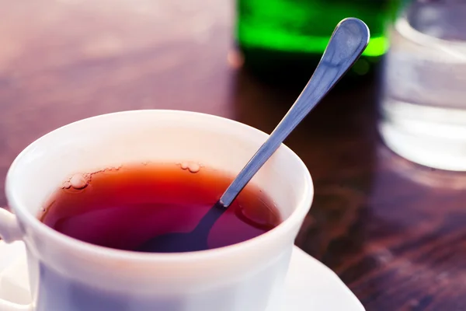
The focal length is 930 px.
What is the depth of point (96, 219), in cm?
29.2
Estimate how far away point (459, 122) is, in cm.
39.4
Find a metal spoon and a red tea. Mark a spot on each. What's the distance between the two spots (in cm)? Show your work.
Metal spoon: at (305, 102), depth ≈ 29.0 cm
Red tea: at (154, 205), depth ≈ 30.7 cm
Difference in the image plane ≈ 5.9 cm
Depth difference = 30.7 − 29.0 = 1.7 cm
Distance = √(difference in the image plane² + depth difference²) = √(5.9² + 1.7²) = 6.1 cm
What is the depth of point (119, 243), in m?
0.284
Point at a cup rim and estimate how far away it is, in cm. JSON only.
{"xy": [154, 256], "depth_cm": 23.4}
